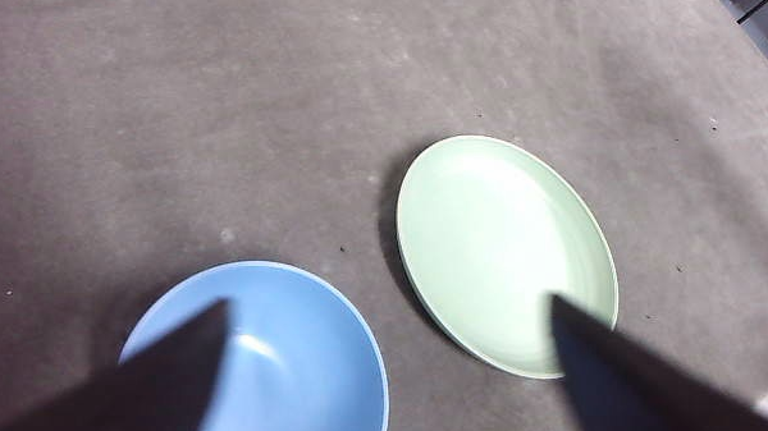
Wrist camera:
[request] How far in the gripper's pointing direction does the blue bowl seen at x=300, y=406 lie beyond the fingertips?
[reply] Looking down the gripper's axis, the fingertips are behind the blue bowl seen at x=300, y=406 by 16.0 centimeters.
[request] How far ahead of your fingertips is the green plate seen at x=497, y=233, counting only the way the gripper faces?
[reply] Along where the gripper points, the separation between its tips and the green plate seen at x=497, y=233 is 31.9 centimeters.
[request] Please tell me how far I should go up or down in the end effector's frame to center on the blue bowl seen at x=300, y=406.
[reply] In the end effector frame, the vertical misalignment between the approach axis and the blue bowl seen at x=300, y=406 is 17.2 centimeters down.
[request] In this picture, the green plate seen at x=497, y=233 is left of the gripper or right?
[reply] The green plate seen at x=497, y=233 is positioned to the gripper's right.
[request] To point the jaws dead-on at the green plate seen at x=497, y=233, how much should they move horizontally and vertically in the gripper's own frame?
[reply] To line the gripper up with the green plate seen at x=497, y=233 in its own frame, it should move 8.5 centimeters to the right and 14.2 centimeters down.
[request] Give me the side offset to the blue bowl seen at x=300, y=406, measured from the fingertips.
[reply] The TCP must translate sideways to align with the blue bowl seen at x=300, y=406, by 5.3 centimeters to the left.
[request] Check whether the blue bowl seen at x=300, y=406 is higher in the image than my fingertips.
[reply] No.
